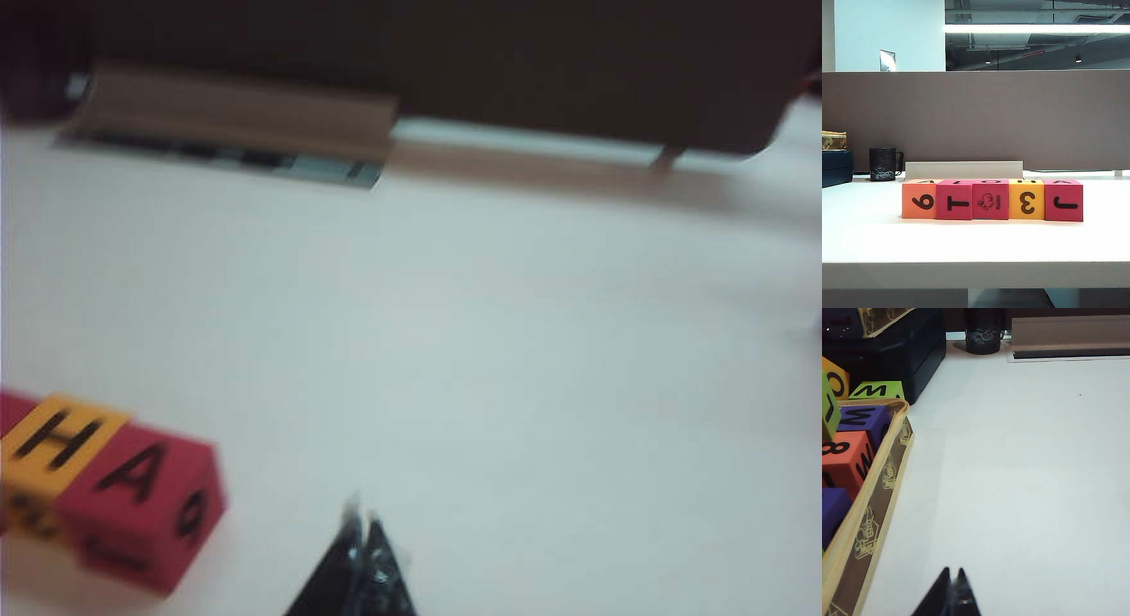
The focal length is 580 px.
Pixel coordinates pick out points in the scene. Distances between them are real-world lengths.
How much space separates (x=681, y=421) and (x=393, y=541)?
0.679 ft

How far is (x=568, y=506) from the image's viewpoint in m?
0.330

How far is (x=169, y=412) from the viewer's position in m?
0.363

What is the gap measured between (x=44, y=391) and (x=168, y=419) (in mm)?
85

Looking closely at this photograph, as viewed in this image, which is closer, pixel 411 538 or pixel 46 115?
pixel 411 538

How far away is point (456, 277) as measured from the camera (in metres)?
0.495

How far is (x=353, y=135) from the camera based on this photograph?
26.88 inches

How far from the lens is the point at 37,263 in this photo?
1.553 feet

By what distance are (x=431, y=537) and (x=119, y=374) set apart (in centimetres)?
23.0

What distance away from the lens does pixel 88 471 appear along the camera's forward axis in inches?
10.57

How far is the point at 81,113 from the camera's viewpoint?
711mm

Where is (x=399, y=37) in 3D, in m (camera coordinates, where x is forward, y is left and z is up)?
(0.642, 0.021, 0.294)

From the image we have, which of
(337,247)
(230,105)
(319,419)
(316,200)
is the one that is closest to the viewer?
(319,419)

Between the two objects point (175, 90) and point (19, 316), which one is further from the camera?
point (175, 90)

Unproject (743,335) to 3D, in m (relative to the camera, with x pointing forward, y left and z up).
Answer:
(0.459, -0.254, -0.023)

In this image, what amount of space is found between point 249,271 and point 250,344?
0.295ft

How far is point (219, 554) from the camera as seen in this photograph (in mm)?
295

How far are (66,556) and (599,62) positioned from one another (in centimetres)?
62.8

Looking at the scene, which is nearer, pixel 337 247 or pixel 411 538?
pixel 411 538

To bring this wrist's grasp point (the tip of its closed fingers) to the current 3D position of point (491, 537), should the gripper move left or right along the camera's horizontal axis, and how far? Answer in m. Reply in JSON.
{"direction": "right", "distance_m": 0.048}

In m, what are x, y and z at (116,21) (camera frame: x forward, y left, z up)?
(0.682, 0.350, 0.332)

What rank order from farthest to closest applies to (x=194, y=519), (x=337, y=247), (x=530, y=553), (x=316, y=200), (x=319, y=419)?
1. (x=316, y=200)
2. (x=337, y=247)
3. (x=319, y=419)
4. (x=530, y=553)
5. (x=194, y=519)

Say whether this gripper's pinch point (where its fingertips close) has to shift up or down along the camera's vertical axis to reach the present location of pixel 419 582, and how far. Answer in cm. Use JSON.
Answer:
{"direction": "down", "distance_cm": 10.0}

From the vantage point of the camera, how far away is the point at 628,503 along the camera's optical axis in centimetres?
33.4

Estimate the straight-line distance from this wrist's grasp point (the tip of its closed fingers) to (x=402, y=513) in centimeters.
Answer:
23.6

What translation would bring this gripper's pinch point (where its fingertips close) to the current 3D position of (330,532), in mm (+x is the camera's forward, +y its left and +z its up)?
(212, 38, -82)

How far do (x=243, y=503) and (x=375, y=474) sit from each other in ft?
0.242
